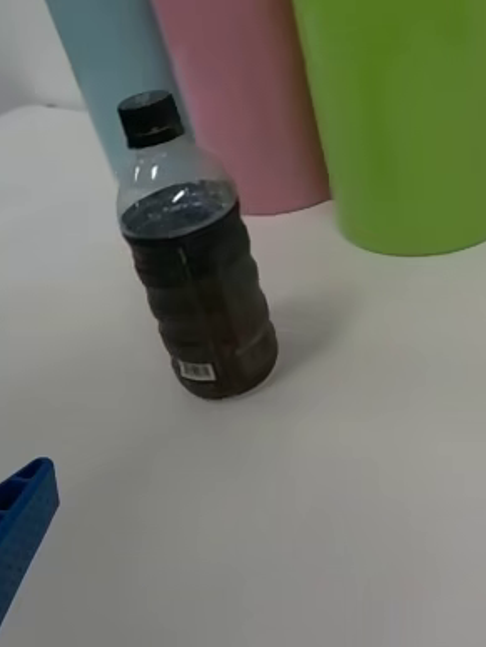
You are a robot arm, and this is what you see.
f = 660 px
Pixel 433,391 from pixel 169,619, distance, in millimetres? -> 186 mm
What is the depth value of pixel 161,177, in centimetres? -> It's about 34.6 cm away.
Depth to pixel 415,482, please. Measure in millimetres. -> Estimated at 331 mm.
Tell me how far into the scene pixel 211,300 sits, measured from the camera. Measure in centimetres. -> 37.1 cm from the camera.
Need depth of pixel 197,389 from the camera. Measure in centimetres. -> Estimated at 41.4 cm.
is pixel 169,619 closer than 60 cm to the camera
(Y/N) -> Y
